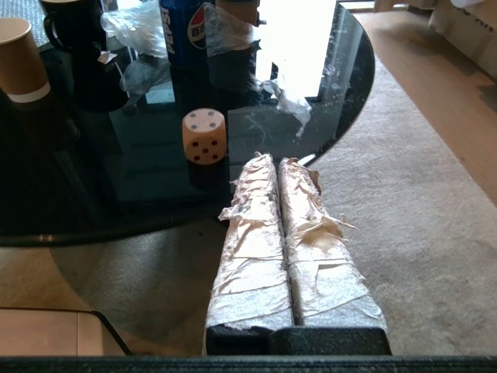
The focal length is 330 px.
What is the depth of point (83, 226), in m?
0.347
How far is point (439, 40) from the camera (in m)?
1.603
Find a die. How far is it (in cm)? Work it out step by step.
Location: (203, 122)
Opposite edges: (201, 108), (206, 164)
Size in pixels = √((206 − 201)² + (164 − 108)²) = 56 px
Actual size ≈ 6.7 cm
Distance from the camera = focal length × actual size ÷ size in pixels = 330 × 6.7 ÷ 56 = 39.5 cm
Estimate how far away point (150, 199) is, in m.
0.374
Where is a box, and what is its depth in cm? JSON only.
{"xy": [495, 29], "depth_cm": 128.3}
